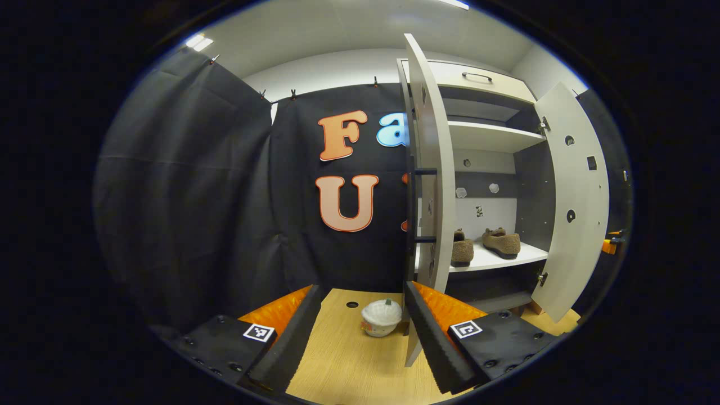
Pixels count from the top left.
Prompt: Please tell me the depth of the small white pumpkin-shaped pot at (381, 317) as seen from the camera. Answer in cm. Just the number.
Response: 49.6

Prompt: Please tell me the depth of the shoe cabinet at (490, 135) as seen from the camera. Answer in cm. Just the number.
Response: 47.2

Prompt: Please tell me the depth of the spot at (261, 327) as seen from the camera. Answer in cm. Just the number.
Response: 6.8

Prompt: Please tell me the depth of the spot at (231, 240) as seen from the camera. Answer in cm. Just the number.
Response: 69.5

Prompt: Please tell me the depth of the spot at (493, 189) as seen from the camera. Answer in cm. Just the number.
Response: 64.9

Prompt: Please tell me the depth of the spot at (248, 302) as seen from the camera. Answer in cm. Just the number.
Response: 68.8

